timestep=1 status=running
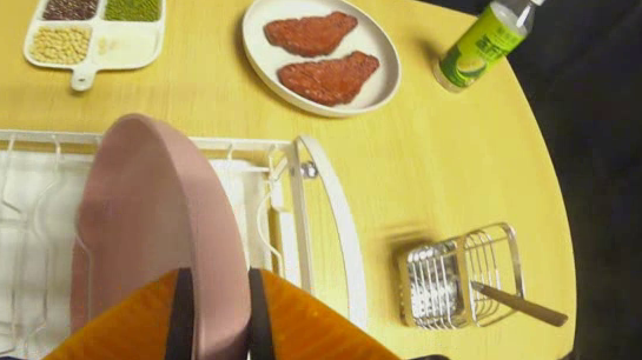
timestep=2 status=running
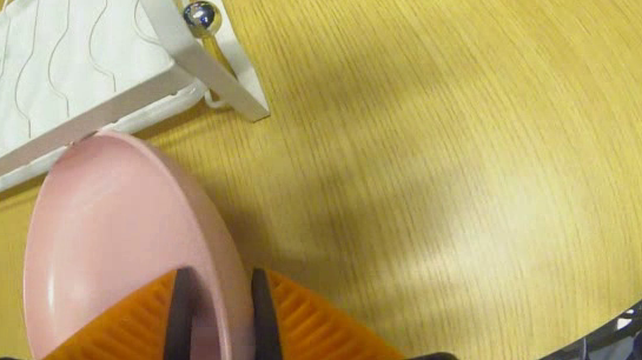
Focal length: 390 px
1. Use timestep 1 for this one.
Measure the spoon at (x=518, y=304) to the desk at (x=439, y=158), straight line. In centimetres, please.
Around 23.8 cm.
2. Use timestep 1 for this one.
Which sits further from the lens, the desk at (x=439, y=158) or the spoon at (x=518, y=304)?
The desk.
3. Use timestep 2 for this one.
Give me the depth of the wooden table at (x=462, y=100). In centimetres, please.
Around 18.8 cm.
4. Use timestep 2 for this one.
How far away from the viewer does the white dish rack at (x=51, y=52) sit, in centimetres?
Around 24.5 cm.
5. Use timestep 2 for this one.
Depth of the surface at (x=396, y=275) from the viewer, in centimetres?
Around 17.8 cm.
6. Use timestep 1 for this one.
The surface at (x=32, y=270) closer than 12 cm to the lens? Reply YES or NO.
NO.
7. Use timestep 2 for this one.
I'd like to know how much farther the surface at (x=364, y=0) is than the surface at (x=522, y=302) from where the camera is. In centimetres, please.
Around 4.8 cm.
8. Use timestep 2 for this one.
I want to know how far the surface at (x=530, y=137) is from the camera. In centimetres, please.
Around 17.8 cm.
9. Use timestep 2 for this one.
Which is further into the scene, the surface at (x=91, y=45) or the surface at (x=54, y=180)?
The surface at (x=91, y=45).
